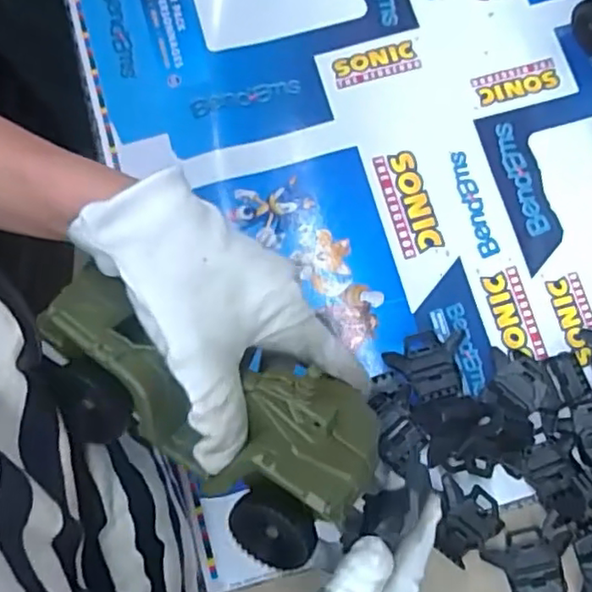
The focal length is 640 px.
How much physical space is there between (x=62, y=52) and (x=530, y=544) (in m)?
0.77

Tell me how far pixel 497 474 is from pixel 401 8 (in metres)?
0.43

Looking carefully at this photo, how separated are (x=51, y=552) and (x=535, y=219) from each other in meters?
0.44

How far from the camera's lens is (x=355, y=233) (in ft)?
1.82

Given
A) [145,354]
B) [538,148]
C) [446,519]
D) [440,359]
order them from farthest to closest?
[538,148]
[440,359]
[446,519]
[145,354]

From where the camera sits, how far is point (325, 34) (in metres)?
0.61

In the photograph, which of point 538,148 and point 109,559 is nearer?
point 109,559

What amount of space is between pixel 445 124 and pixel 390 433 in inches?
10.98

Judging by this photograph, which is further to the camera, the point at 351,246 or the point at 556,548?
the point at 351,246

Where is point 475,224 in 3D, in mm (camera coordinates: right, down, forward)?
(156, -61, 548)

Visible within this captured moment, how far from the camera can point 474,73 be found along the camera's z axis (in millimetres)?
583

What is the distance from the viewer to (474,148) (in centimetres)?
56.7

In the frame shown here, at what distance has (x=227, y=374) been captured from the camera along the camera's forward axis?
12.05 inches

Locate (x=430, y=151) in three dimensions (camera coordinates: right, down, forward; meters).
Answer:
(0.120, -0.128, 0.568)

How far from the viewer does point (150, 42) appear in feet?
2.02

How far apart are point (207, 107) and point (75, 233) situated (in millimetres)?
314

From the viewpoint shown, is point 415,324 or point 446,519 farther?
point 415,324

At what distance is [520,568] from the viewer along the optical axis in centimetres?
46.4

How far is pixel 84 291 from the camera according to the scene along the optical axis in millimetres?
331

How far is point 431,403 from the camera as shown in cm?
49.5

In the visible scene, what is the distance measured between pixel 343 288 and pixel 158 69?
0.876ft

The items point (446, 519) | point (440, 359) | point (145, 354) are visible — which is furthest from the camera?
point (440, 359)

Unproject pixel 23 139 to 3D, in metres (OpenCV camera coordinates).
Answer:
(-0.133, -0.076, 0.334)
